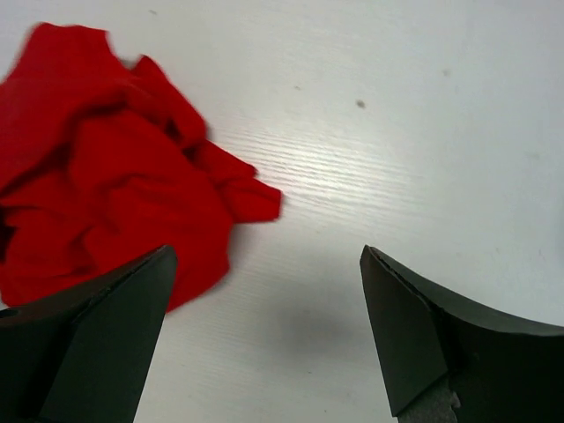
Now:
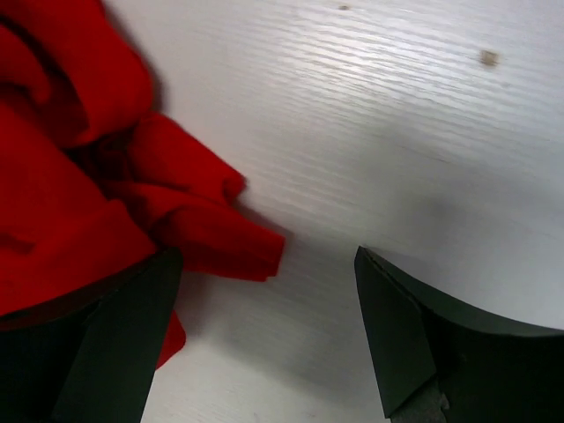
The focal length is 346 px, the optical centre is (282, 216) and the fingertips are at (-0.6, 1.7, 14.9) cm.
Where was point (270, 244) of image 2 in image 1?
[273, 196]
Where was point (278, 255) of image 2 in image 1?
[278, 202]
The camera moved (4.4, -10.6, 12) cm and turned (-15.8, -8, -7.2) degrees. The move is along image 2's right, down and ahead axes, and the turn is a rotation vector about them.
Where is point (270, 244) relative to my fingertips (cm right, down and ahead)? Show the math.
Same point in image 1: (273, 196)
Lens distortion: small
Without the rotation = (273, 196) rotated by (15.8, 8, 7.2) degrees = (332, 98)
Disparity in y = 98 - 244 = -146 px
Pixels from centre = 98 - 216 = -118 px
Depth = (focal length × move down - pixels from centre × move ahead) / disparity = (346 × (-10.6) - (-118) × 12) / (-146) = (-3667.6 - (-1416)) / (-146) = -2251.6 / (-146) = 15.4 cm
Right of the camera = (x - centre x) × depth / focal length = (270 - 282) × 15.4 / 346 = -0.5 cm
Down from the camera = (y - centre y) × depth / focal length = (244 - 216) × 15.4 / 346 = 1.2 cm
From the fingertips = (right, down, depth) - fingertips = (-0.5, 1.2, 15.4) - (-0.6, 1.7, 14.9) = (0.1, -0.5, 0.5) cm
Would closing now pinch that exact spot? maybe
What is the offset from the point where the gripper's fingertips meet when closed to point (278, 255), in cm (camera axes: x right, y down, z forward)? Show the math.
Same point in image 1: (278, 202)
Lens distortion: small
Without the rotation = (278, 202) rotated by (15.8, 8, 7.2) degrees = (336, 105)
Disparity in y = 105 - 255 = -150 px
Pixels from centre = 105 - 216 = -111 px
Depth = (focal length × move down - pixels from centre × move ahead) / disparity = (346 × (-10.6) - (-111) × 12) / (-150) = (-3667.6 - (-1332)) / (-150) = -2335.6 / (-150) = 15.6 cm
Right of the camera = (x - centre x) × depth / focal length = (278 - 282) × 15.6 / 346 = -0.2 cm
Down from the camera = (y - centre y) × depth / focal length = (255 - 216) × 15.6 / 346 = 1.8 cm
From the fingertips = (right, down, depth) - fingertips = (-0.2, 1.8, 15.6) - (-0.6, 1.7, 14.9) = (0.4, 0.1, 0.7) cm
Would closing now pinch that exact spot? yes
